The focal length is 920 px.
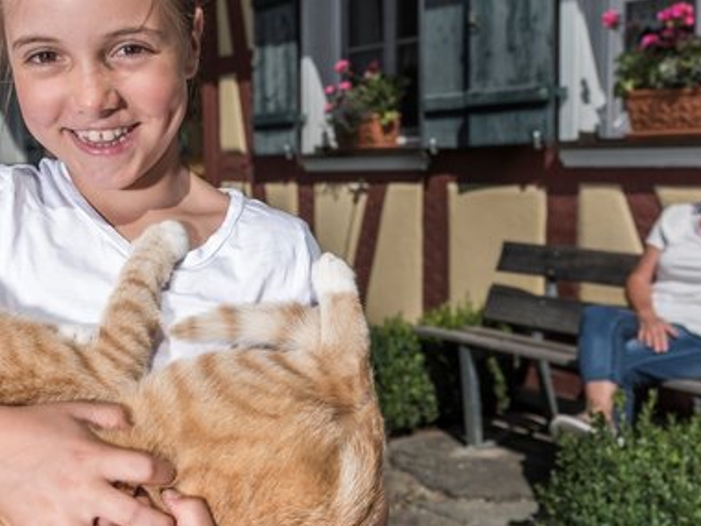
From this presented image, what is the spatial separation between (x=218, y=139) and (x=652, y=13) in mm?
5337

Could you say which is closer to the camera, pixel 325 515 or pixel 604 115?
pixel 325 515

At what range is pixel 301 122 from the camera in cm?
874

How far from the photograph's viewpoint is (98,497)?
3.55ft

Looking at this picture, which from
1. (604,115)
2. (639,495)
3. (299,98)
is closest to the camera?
(639,495)

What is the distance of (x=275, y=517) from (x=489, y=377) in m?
5.61

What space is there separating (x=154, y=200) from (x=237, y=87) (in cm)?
855

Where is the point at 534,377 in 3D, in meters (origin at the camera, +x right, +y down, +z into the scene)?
(1.38, 0.86, 7.04)

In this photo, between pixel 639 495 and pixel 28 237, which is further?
pixel 639 495

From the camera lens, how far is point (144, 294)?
128cm

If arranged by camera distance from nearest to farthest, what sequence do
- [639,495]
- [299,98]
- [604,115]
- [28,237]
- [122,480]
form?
1. [122,480]
2. [28,237]
3. [639,495]
4. [604,115]
5. [299,98]

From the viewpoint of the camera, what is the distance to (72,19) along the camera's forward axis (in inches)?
49.0

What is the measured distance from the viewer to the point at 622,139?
6094 mm

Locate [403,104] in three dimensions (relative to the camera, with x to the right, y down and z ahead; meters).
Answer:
(0.46, -1.39, 8.12)

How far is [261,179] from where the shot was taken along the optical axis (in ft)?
31.6

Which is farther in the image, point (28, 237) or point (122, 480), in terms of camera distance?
point (28, 237)

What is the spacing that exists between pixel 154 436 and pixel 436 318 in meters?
5.66

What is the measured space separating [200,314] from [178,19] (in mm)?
447

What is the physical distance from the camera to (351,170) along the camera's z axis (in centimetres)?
839

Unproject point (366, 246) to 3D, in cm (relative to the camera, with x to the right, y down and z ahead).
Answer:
(14, -15, 833)

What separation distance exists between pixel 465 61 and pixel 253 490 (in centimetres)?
611

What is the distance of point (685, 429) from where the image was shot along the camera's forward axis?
383 cm

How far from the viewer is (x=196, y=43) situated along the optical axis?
1530 millimetres
